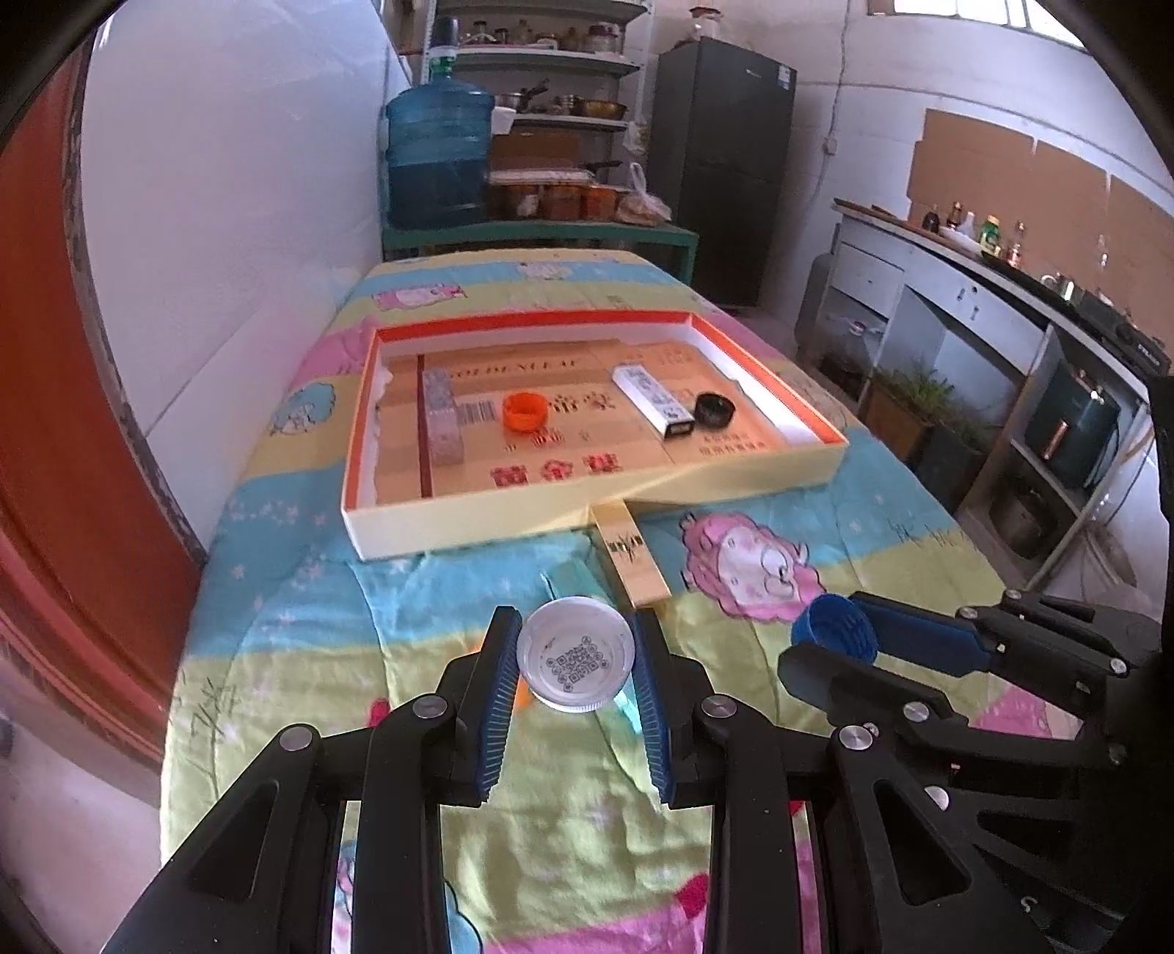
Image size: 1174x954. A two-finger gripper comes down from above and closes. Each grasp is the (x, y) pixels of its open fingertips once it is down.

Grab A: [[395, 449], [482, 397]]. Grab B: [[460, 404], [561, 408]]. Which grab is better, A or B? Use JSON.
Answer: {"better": "A", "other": "finger_hits_object"}

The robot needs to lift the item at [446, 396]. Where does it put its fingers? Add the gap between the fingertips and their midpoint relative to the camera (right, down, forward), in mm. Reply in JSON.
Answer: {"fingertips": [[411, 427], [472, 418]], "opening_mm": 41, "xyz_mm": [-89, -53, 283]}

